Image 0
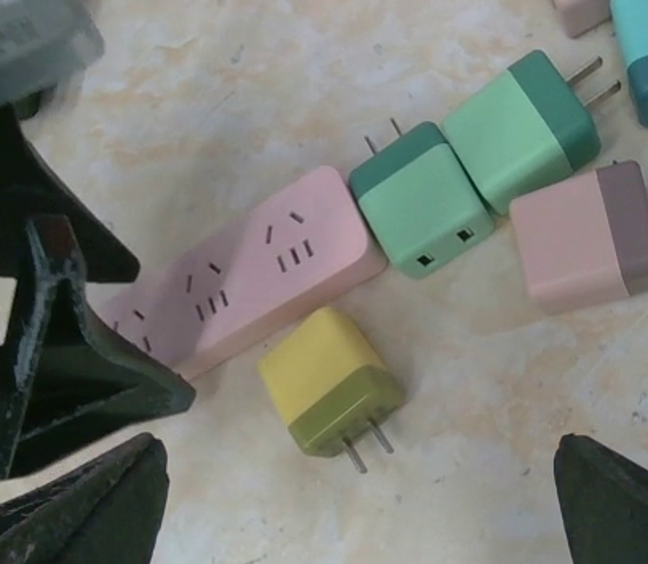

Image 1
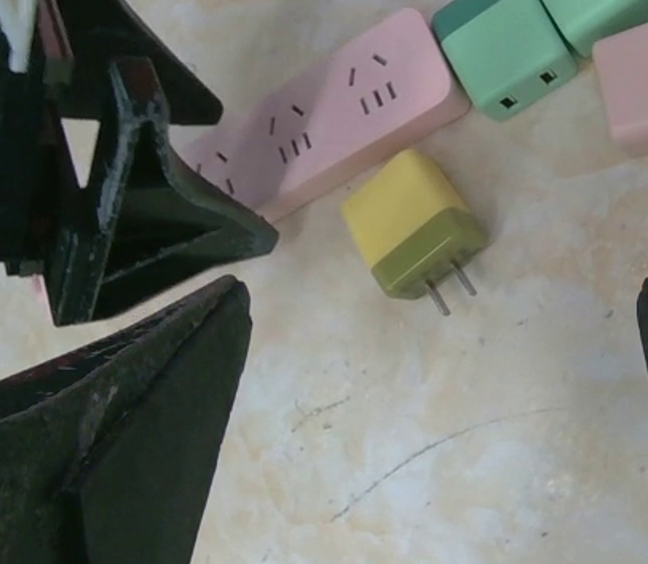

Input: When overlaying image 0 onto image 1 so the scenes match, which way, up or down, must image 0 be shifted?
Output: Up
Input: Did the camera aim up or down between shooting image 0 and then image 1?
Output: Down
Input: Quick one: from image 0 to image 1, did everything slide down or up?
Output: Up
